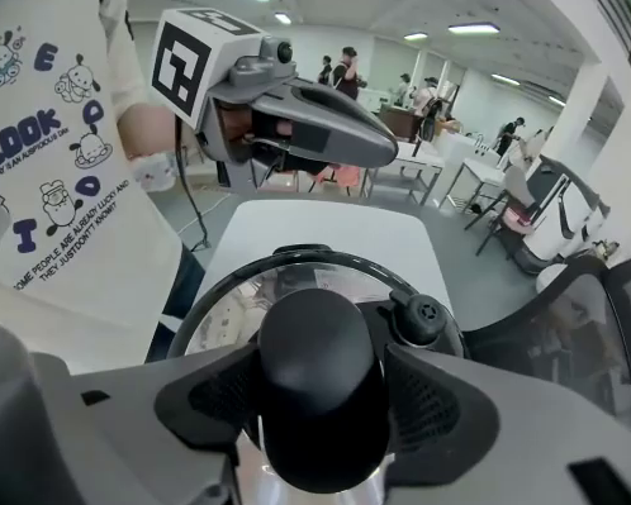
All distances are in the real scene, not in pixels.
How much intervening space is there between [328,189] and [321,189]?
0.092m

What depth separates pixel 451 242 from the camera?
1770 mm

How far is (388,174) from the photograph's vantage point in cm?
213.3

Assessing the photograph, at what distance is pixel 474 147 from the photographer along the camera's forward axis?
3653 millimetres

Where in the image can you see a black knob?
[321, 353]

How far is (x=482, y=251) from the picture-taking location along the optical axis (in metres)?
1.712

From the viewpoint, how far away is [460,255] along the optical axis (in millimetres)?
1667

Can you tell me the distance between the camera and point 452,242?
5.813 ft

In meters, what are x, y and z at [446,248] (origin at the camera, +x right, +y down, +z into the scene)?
(1.329, -0.036, 1.712)

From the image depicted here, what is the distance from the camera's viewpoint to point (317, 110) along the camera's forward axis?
103 millimetres

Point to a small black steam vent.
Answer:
(425, 318)

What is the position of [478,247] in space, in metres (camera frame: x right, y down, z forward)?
(1.817, -0.052, 1.746)

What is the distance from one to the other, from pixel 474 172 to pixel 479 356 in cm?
235.6

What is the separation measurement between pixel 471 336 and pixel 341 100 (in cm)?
72.1

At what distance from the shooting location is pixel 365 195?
2.172 meters
